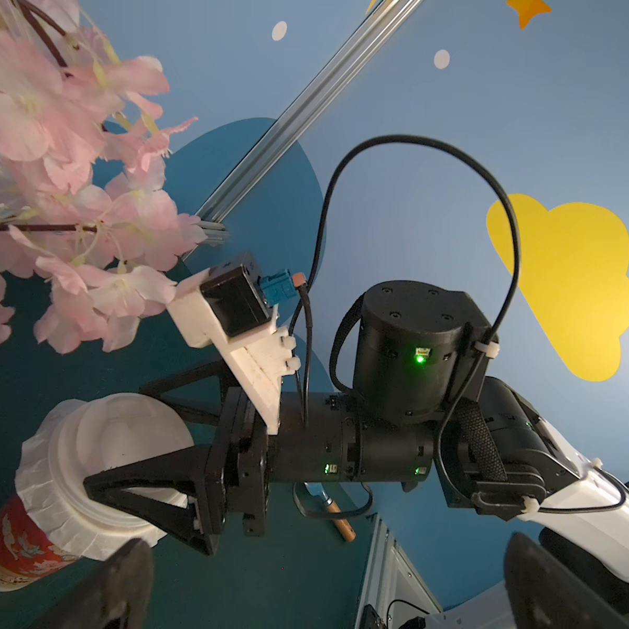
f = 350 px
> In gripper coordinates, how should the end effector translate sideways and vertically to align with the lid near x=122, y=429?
left 13.9 centimetres, then down 7.4 centimetres
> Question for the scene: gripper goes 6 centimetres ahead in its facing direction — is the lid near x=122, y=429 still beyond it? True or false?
true
